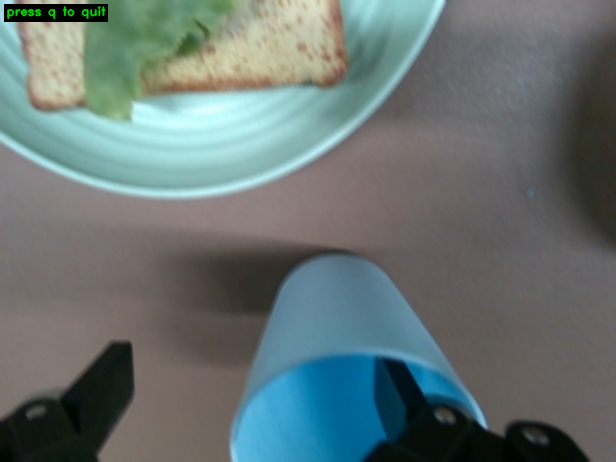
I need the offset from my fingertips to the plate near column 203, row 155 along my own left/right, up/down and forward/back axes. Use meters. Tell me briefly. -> That's 0.021 metres to the left, 0.085 metres up and 0.008 metres forward.
